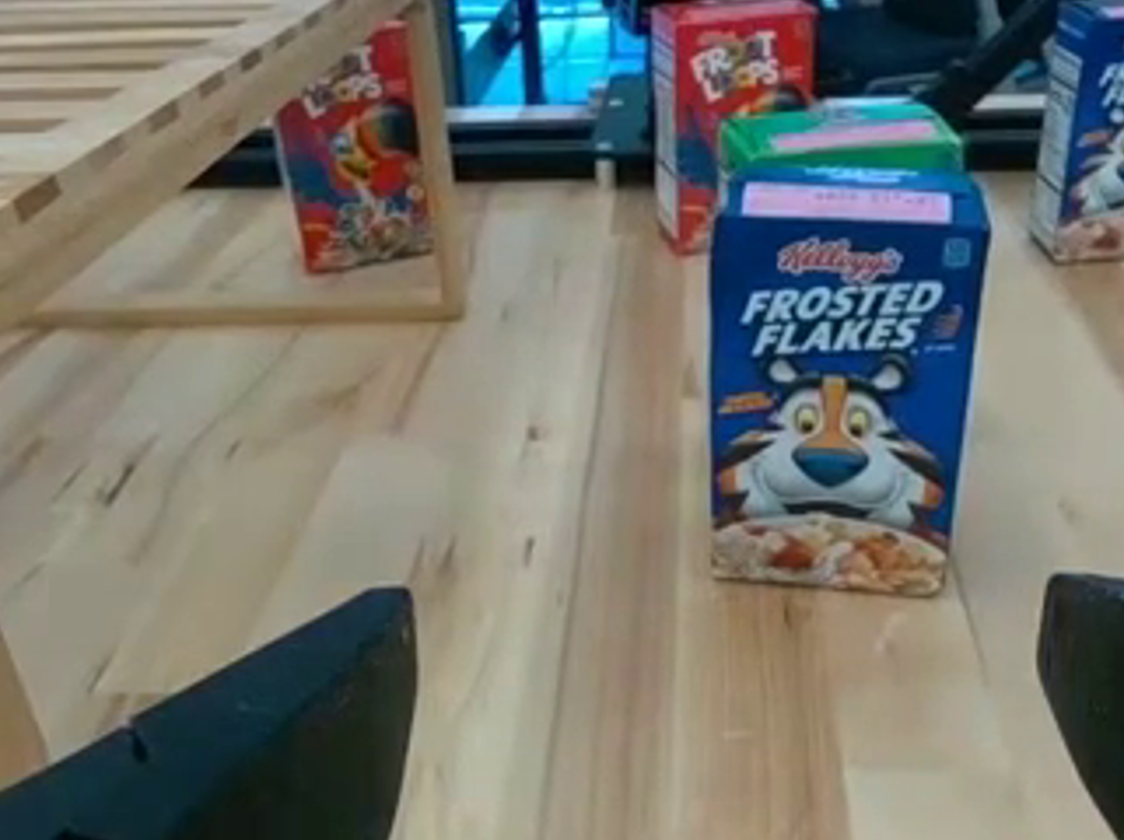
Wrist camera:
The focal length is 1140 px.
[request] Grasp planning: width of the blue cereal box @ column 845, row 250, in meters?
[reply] 0.074 m or so.
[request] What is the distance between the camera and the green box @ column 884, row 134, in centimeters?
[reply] Maybe 36.4 cm.
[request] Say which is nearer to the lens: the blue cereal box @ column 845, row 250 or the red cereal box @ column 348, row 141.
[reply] The blue cereal box is the nearer one.
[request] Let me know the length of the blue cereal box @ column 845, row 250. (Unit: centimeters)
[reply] That's around 13.1 cm.
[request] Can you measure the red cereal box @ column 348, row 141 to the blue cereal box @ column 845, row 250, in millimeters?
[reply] Around 365 mm.
